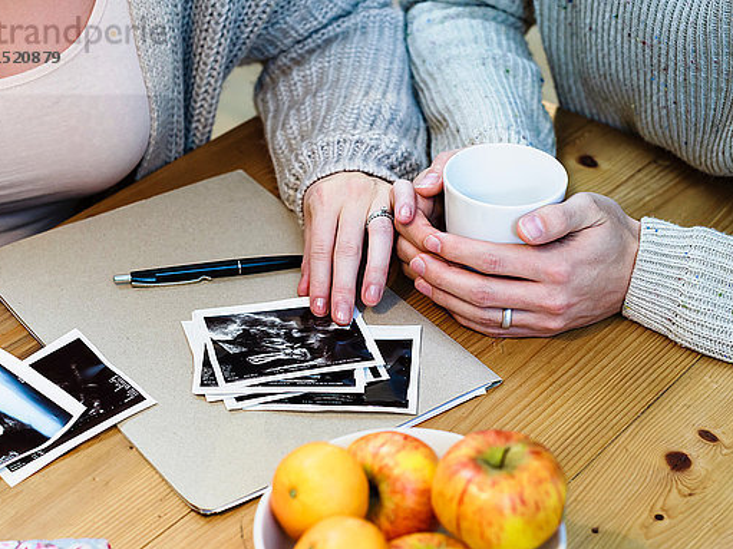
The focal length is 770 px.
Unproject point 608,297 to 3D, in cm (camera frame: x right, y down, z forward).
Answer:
(25, 2, 79)

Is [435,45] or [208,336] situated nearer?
[208,336]

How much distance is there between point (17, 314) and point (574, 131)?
2.49ft

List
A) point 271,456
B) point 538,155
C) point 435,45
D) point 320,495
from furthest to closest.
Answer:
point 435,45, point 538,155, point 271,456, point 320,495

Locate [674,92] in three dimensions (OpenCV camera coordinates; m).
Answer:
(0.38, -0.23, 0.95)

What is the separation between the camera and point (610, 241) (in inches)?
30.6

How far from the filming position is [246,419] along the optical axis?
67 centimetres

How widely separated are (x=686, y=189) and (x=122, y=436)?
2.40 ft

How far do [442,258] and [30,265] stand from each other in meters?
0.44

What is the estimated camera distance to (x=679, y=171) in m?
1.01

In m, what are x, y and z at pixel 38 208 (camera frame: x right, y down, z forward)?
(-0.41, -0.08, 0.98)

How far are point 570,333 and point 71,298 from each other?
51 cm

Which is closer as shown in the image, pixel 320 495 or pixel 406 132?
pixel 320 495

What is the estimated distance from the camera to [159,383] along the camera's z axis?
2.32ft

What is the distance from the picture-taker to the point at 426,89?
41.7 inches

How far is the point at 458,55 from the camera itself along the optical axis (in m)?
1.06

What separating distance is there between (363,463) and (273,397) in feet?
0.72

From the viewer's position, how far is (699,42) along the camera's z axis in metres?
0.89

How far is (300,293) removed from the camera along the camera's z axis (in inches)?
31.8

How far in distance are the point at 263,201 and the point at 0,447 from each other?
0.42 m

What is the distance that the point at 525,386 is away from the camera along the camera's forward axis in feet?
2.38

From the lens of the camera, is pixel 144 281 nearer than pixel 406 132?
Yes

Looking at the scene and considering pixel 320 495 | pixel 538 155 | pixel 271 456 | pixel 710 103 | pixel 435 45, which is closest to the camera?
pixel 320 495
